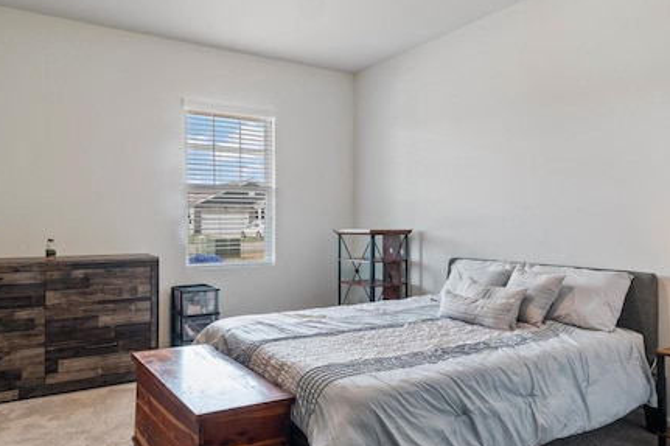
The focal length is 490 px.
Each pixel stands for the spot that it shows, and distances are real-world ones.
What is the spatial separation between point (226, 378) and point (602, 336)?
6.85 ft

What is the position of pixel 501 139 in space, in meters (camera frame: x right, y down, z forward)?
(1.29, -0.66, 3.97)

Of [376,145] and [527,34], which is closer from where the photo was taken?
[527,34]

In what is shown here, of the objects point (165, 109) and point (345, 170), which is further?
point (345, 170)

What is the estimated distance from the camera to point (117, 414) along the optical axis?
10.1ft

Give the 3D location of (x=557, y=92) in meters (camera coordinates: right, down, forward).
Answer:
(1.56, -0.92, 3.60)

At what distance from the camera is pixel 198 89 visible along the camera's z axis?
4.50 meters

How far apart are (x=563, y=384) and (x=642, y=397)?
2.39 ft

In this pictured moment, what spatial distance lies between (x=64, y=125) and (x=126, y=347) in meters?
1.86

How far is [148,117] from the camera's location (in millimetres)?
4247

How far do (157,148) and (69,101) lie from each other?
0.78 meters

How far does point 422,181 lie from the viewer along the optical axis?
466 cm

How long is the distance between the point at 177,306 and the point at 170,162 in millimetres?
1287

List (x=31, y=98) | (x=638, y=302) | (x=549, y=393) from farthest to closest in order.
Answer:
(x=31, y=98), (x=638, y=302), (x=549, y=393)

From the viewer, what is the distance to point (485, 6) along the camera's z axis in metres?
3.87

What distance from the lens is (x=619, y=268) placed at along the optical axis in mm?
3264

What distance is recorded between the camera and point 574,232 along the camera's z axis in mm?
3493

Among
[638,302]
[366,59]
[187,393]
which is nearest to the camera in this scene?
[187,393]

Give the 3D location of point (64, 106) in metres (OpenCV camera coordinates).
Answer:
(-2.20, -0.95, 3.87)

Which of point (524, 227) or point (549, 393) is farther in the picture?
point (524, 227)

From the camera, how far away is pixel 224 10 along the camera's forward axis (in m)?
3.77

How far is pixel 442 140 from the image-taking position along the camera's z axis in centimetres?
447

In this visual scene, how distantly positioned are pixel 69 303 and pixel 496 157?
11.2ft
